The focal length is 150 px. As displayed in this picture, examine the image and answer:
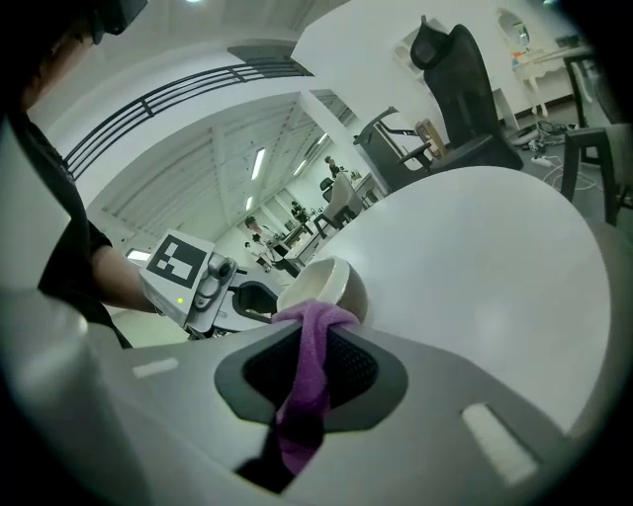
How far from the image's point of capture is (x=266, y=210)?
454.5cm

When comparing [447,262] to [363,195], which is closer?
[447,262]

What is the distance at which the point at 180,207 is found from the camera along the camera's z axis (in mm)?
2444

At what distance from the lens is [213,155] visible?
214.7 cm

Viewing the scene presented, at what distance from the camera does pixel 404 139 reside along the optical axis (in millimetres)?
1441

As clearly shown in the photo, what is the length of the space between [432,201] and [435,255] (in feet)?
0.424

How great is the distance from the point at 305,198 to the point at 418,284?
4.996 m

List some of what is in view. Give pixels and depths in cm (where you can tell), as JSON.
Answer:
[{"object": "cloth", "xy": [308, 371], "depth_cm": 8.1}, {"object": "mug", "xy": [326, 288]}]

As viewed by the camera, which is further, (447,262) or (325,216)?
(325,216)

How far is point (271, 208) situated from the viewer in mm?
4602

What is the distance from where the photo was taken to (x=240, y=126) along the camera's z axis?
2.038 metres

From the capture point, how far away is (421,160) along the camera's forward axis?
763 mm

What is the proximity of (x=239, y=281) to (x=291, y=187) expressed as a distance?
16.646ft

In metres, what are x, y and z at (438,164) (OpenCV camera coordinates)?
(0.379, -0.258, 0.355)

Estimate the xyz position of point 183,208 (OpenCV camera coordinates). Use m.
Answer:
(-2.818, -0.850, 2.556)

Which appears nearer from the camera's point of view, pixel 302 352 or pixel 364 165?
pixel 302 352

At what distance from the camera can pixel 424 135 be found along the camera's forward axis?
1.547 metres

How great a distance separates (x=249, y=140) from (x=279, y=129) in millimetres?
870
